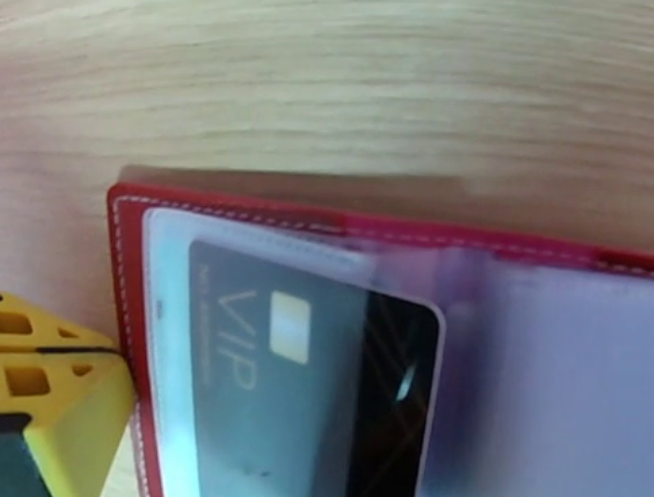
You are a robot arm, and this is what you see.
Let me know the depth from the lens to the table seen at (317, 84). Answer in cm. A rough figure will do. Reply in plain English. 10cm or so.
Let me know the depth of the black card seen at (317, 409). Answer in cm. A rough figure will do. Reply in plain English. 9cm or so.
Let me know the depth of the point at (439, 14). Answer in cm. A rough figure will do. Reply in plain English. 9cm or so.
